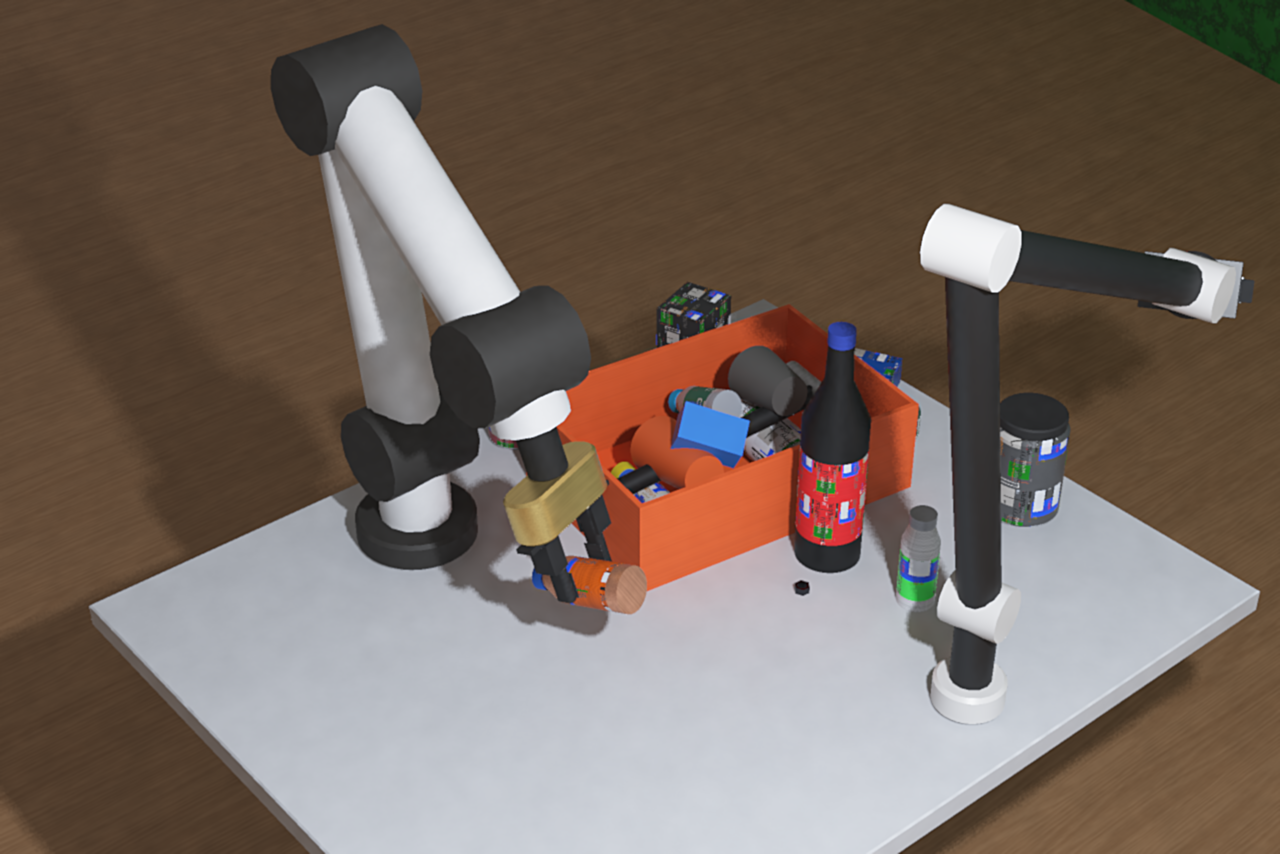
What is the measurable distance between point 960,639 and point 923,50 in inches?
123.67

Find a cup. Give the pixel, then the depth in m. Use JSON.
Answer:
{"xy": [767, 381], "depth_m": 2.392}

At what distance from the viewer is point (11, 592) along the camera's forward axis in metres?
3.291

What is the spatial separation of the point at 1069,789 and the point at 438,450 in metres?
1.182

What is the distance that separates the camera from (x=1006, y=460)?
2334 mm

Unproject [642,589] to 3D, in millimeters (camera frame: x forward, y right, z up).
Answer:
(2081, 3, -165)

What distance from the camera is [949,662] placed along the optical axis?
2.135 m

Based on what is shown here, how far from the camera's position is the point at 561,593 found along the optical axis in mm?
2074

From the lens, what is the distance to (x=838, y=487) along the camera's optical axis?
2.242 m

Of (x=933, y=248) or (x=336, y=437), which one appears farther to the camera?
(x=336, y=437)

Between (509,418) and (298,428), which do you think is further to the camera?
(298,428)

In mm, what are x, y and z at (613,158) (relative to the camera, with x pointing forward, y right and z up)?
(4518, -58, 592)

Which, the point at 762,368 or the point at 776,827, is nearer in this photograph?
the point at 776,827

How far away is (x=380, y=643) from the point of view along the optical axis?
87.10 inches

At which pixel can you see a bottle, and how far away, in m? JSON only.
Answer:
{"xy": [602, 584], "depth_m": 2.060}

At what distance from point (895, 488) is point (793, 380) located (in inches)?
7.17

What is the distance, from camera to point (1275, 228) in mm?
4263

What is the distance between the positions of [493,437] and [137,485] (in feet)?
4.042

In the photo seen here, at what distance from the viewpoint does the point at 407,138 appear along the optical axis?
2.040 m
